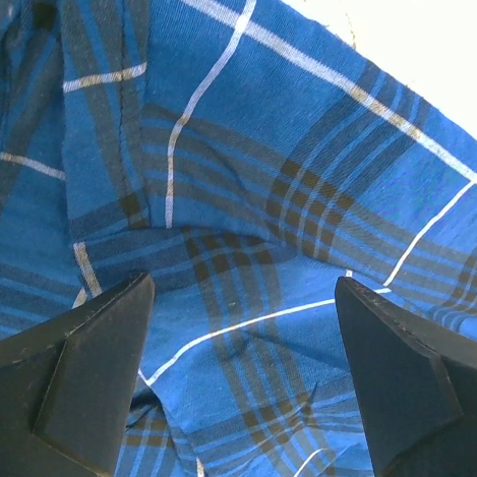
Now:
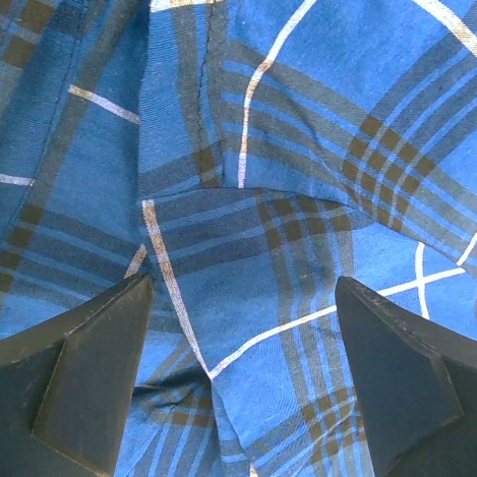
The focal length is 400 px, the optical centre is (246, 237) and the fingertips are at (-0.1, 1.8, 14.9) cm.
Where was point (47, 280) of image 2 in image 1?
out of view
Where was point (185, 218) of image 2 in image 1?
[116, 256]
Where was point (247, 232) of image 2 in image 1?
[175, 267]
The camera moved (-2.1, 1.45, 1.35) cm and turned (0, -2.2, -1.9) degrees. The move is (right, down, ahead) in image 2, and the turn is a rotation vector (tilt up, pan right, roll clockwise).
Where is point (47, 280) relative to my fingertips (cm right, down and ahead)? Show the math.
Same point in image 1: out of view, so can't triangulate
Depth ≈ 14.5 cm
Right of the camera = (x - centre x) · depth / focal length = (47 - 246) · 14.5 / 400 = -7.2 cm
Down from the camera = (y - centre y) · depth / focal length = (280 - 237) · 14.5 / 400 = 1.6 cm
From the fingertips = (right, down, depth) - fingertips = (-7.2, 1.6, 14.5) - (-0.1, 1.8, 14.9) = (-7.1, -0.2, -0.4) cm
Would closing now pinch that exact spot? no
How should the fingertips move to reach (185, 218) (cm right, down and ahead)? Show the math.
Same point in image 1: (116, 256)
Lens distortion: small
With the camera's turn undone = (116, 256) rotated by (0, 2.2, 1.9) degrees = (132, 252)
Parallax in x = 132 - 185 = -53 px
Pixels from centre = 132 - 246 = -114 px
Depth = (focal length · move right - pixels from centre · move ahead) / parallax = (400 · (-2.1) - (-114) · 1.35) / (-53) = (-840 - (-153.9)) / (-53) = -686.1 / (-53) = 12.9 cm
Right of the camera = (x - centre x) · depth / focal length = (185 - 246) · 12.9 / 400 = -2.0 cm
Down from the camera = (y - centre y) · depth / focal length = (218 - 237) · 12.9 / 400 = -0.6 cm
From the fingertips = (right, down, depth) - fingertips = (-2.0, -0.6, 12.9) - (-0.1, 1.8, 14.9) = (-1.9, -2.4, -2.0) cm
Would closing now pinch that exact spot? no
